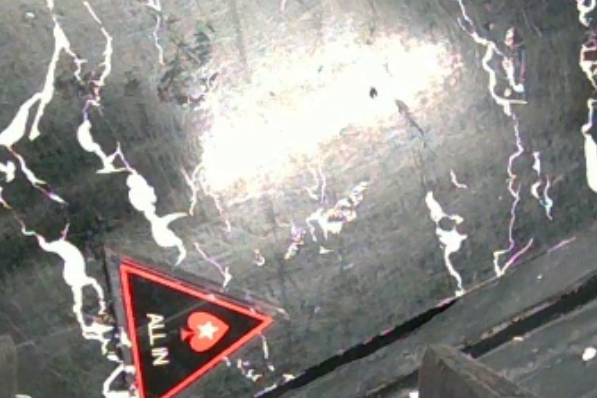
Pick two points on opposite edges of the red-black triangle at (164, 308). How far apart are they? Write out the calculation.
True size ≈ 5.0 cm
Edges: (130, 261), (210, 371)
Apparent size = √((210 - 130)² + (371 - 261)²) = 136 px
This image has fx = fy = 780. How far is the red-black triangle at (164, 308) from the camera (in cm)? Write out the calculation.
Depth = focal length · true size / apparent size = 780 · 5.0 / 136 = 28.7 cm
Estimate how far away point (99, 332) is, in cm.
27.6
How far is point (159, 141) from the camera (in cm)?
26.0
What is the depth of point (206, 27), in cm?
25.2
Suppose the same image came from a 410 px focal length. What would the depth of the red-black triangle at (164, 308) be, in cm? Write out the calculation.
Depth = focal length · true size / apparent size = 410 · 5.0 / 136 = 15.1 cm
